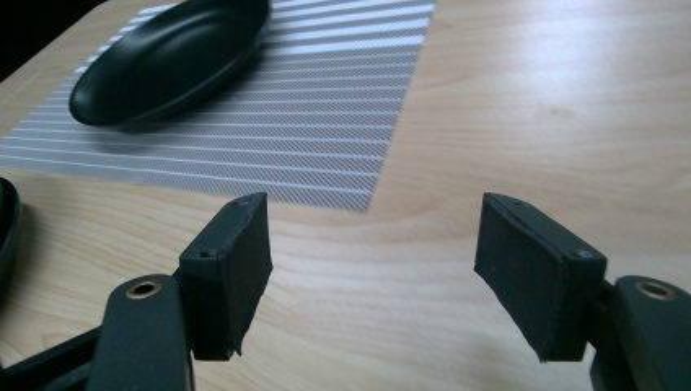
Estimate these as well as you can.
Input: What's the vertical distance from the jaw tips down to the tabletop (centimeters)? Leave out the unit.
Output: 6.4
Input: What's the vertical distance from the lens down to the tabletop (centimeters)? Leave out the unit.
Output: 15.7
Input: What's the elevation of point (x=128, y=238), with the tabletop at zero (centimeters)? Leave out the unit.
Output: 0.0
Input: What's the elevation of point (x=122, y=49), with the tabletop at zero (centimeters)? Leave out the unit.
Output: 2.2
